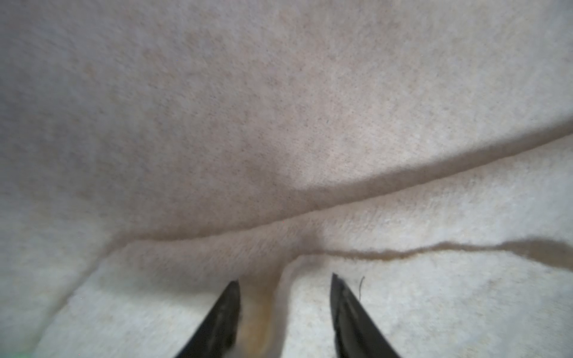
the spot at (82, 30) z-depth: 0.081 m
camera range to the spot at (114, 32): 0.083 m
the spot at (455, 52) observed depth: 0.118 m
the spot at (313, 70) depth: 0.103 m
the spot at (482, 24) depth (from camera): 0.118 m
